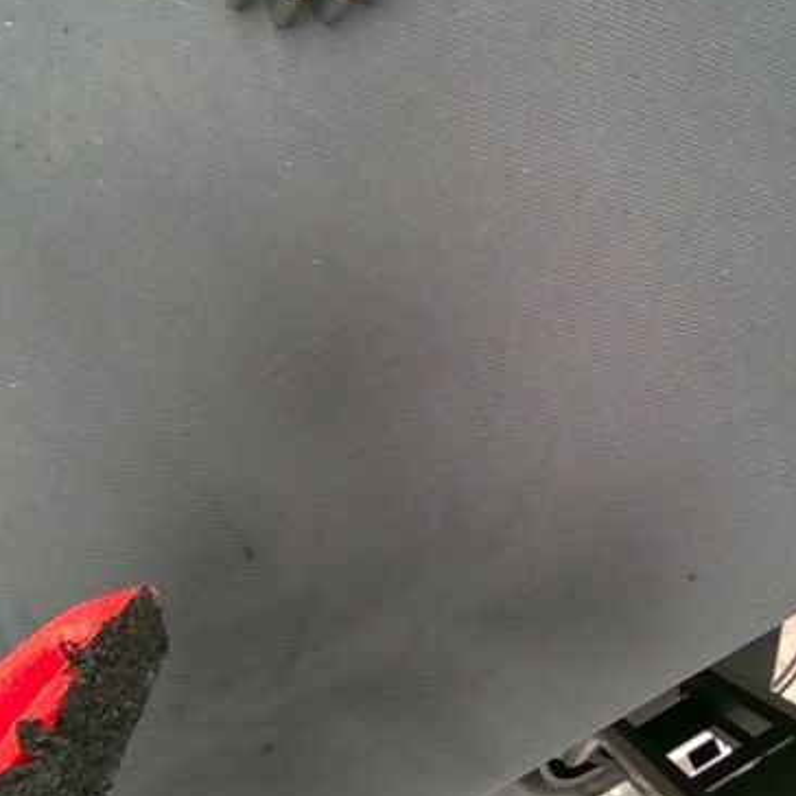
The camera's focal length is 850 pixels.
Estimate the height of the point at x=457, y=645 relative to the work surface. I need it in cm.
0.0 cm

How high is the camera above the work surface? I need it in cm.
17.2 cm

